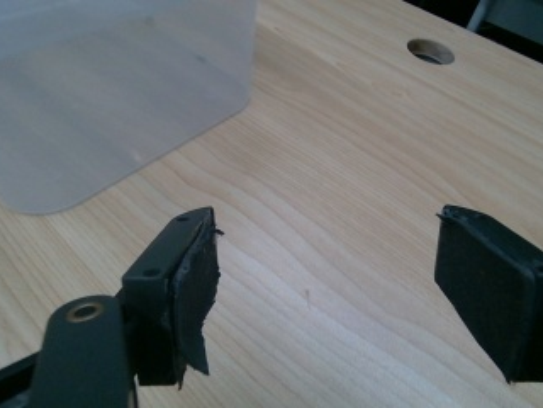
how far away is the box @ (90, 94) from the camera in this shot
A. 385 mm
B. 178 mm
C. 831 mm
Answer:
B
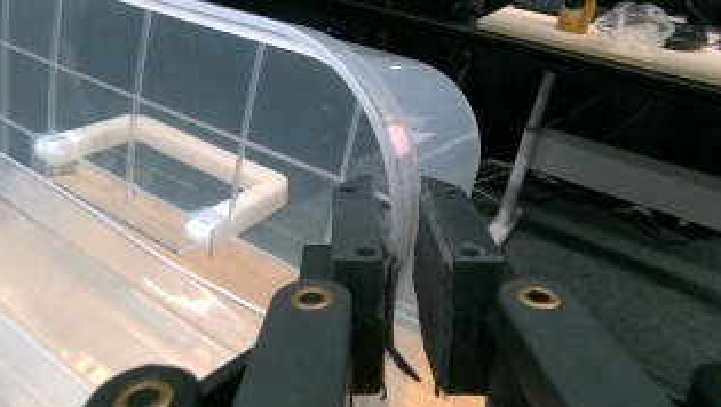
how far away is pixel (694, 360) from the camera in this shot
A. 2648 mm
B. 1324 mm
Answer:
B
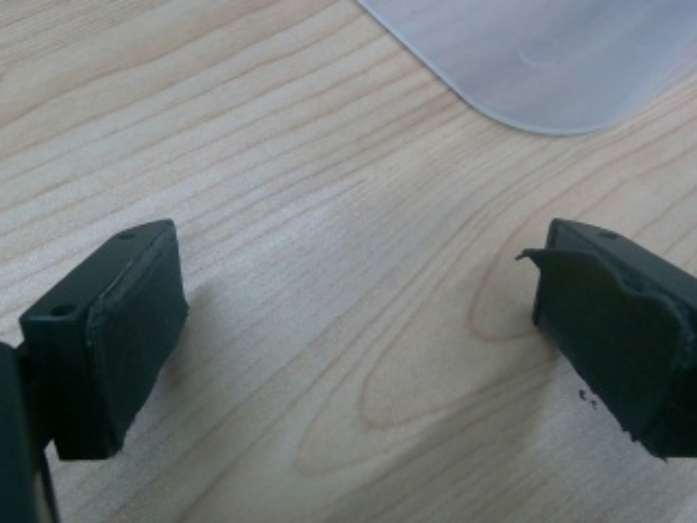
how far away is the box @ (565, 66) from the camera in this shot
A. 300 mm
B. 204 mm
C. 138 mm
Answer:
C
